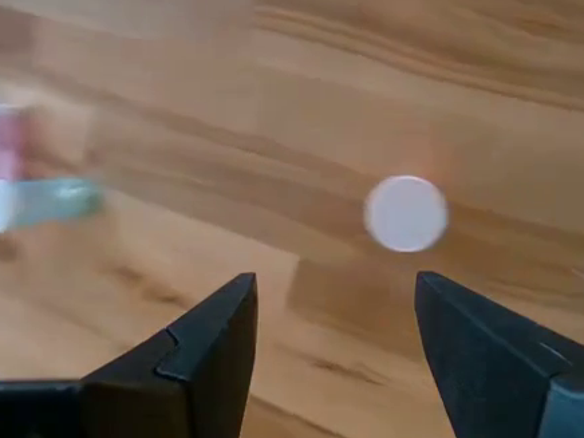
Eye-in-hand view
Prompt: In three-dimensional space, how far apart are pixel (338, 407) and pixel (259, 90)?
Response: 17 cm

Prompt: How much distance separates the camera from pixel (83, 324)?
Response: 28 cm

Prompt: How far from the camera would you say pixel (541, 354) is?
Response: 7 cm

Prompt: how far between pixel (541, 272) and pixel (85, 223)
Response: 25 cm

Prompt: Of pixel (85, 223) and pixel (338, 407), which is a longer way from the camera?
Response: pixel (85, 223)

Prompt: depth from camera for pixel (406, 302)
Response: 21 cm

